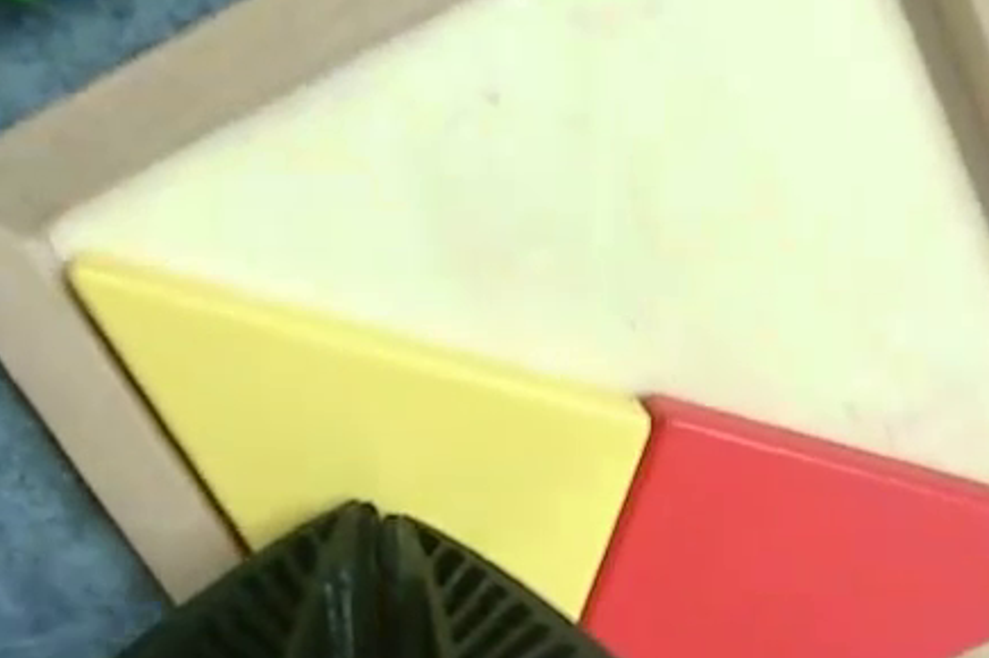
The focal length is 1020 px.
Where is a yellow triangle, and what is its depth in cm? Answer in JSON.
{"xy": [302, 414], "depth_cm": 11.8}
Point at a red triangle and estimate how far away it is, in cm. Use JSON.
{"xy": [790, 575], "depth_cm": 12.4}
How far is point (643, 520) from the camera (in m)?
0.122
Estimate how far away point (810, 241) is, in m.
0.121
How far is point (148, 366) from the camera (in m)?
0.115
